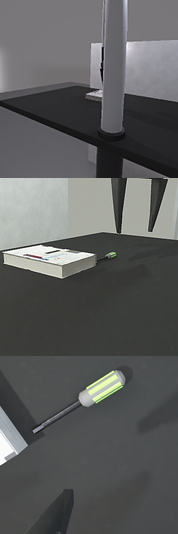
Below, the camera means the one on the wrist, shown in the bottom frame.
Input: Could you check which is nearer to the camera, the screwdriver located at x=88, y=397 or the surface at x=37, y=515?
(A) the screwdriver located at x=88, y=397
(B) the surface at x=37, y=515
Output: (A) the screwdriver located at x=88, y=397
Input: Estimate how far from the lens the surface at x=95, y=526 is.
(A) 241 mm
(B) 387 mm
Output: (A) 241 mm
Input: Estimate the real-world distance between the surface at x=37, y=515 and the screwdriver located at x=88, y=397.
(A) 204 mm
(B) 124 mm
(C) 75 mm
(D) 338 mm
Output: (B) 124 mm
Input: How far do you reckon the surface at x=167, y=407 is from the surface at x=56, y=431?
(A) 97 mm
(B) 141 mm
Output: (A) 97 mm
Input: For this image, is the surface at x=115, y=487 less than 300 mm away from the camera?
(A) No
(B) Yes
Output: (B) Yes
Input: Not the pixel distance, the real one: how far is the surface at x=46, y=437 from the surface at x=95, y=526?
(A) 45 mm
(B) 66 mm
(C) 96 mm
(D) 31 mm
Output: (C) 96 mm
